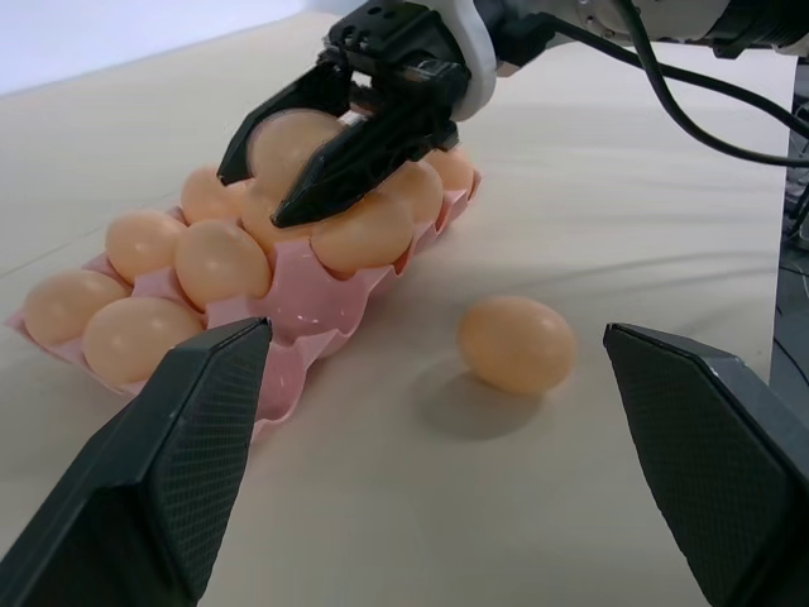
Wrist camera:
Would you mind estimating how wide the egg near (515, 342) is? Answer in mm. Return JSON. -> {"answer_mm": 45}
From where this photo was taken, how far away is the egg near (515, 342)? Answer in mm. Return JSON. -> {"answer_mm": 183}
